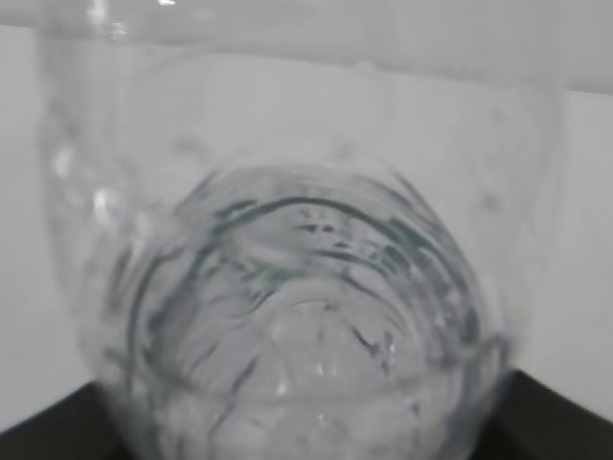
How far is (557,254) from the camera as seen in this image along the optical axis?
26.2 cm

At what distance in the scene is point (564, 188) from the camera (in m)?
0.307

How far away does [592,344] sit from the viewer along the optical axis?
0.217 metres

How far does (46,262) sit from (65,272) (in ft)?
0.047

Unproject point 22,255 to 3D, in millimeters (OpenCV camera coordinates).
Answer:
(-160, 24, 265)

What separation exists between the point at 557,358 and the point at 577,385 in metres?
0.013

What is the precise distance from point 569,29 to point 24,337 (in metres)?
0.431

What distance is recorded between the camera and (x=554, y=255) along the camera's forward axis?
0.261 meters

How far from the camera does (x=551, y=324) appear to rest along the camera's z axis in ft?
0.740

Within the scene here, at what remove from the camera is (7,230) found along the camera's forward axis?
28.2cm

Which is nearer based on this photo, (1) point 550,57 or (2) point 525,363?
(2) point 525,363

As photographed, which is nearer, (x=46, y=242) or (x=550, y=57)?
(x=46, y=242)

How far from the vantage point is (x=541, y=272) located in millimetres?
251

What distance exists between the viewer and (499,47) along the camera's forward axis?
405mm

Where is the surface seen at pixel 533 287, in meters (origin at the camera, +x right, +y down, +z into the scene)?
(0.116, 0.038, 0.244)

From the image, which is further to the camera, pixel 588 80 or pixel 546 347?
pixel 588 80

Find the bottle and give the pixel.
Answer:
[306, 288]

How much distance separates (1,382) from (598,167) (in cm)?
36.7
